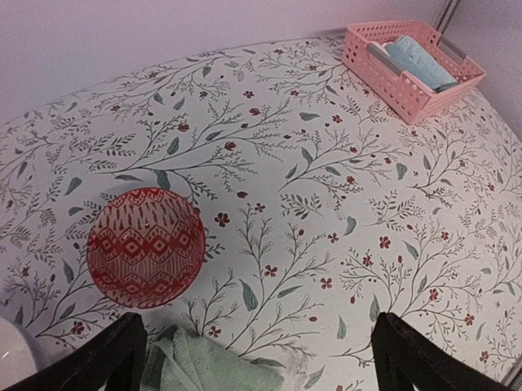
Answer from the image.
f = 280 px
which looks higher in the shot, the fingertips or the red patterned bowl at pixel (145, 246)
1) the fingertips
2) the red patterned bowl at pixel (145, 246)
2)
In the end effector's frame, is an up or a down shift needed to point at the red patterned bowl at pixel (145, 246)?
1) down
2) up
1)
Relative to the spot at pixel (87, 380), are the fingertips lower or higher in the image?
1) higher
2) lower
1)
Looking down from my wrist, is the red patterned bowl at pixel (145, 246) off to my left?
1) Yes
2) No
1)
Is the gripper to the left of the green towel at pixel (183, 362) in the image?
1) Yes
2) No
2)
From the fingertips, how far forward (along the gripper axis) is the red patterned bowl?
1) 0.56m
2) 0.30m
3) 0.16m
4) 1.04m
3)
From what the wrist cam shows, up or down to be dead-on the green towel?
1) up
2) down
2)
